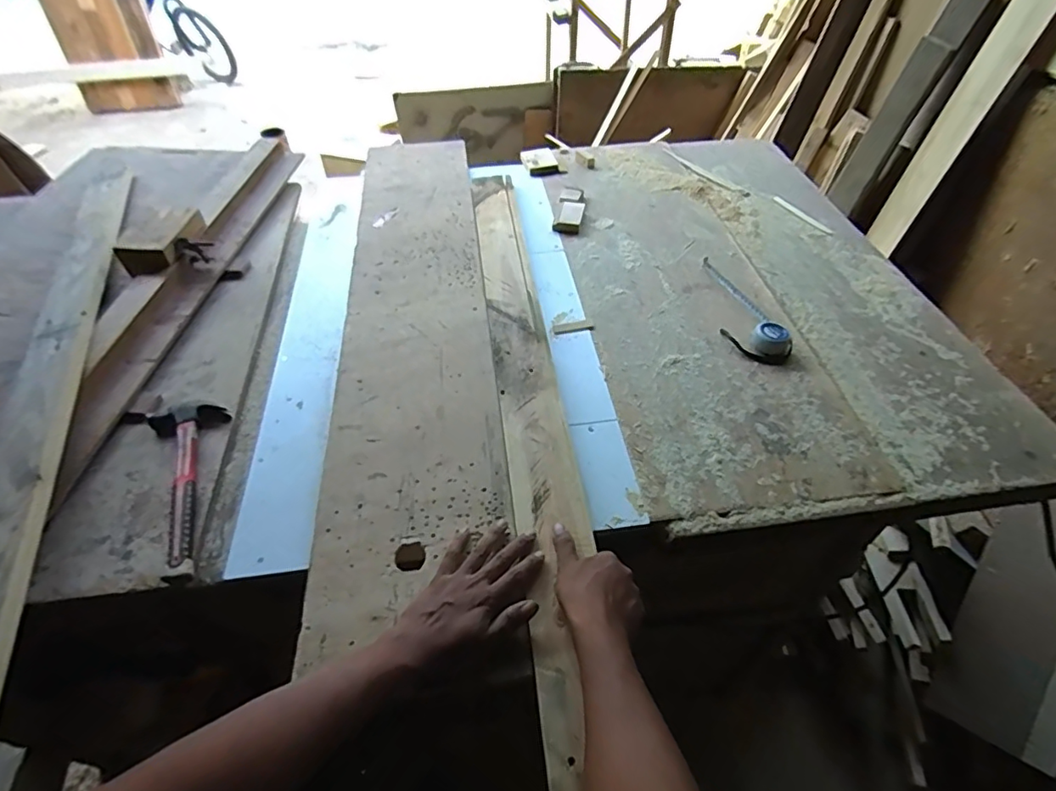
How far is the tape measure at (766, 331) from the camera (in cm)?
90.9
